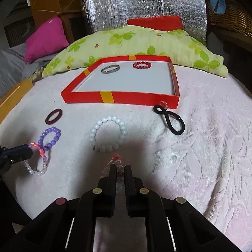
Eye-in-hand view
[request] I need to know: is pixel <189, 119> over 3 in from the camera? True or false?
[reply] True.
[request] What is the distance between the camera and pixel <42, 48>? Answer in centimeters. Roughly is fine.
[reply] 57 cm, roughly.
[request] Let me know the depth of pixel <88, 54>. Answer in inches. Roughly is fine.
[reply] About 17 in from the camera.
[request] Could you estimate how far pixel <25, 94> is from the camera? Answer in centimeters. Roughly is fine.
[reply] Estimated at 44 cm.
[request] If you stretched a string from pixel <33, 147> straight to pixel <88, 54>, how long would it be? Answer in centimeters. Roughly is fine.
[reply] Roughly 42 cm in a straight line.
